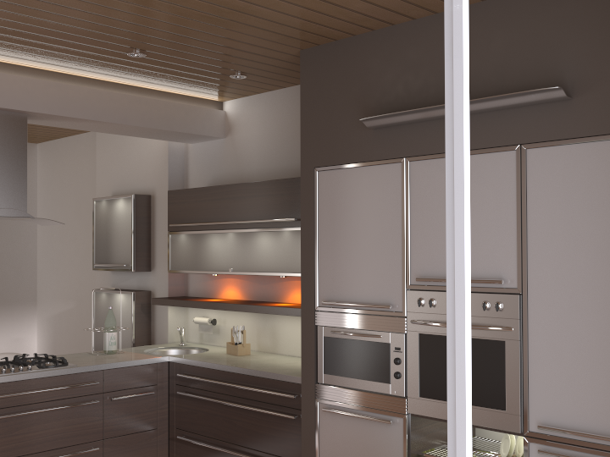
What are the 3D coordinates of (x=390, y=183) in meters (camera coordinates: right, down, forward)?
(0.42, -0.22, 3.68)

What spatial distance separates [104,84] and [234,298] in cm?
172

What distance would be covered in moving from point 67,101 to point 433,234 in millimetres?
2455

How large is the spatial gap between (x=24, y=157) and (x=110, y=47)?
0.93m

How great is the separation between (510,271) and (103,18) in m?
2.19

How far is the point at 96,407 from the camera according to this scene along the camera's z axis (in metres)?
4.58

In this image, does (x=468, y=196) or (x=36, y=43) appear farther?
(x=36, y=43)

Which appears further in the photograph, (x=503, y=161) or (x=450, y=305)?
(x=503, y=161)

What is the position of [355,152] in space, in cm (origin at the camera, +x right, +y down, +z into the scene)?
(26, -39, 383)

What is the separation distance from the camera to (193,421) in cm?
478

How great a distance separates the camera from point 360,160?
381cm

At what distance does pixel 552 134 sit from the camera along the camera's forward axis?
310cm

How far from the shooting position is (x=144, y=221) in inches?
229

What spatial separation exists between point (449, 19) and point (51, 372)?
3.61 meters

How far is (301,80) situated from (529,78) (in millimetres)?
1355

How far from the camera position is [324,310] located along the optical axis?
396 centimetres

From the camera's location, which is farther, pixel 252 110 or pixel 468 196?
pixel 252 110

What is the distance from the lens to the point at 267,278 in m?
5.15

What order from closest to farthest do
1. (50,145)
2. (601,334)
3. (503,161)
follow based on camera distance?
1. (601,334)
2. (503,161)
3. (50,145)

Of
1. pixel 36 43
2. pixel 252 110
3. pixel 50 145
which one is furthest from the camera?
pixel 50 145

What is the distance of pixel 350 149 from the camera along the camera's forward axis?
3857 millimetres

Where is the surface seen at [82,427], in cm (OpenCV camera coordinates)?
(-135, 121, 451)

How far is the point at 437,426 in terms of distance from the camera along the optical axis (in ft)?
12.3
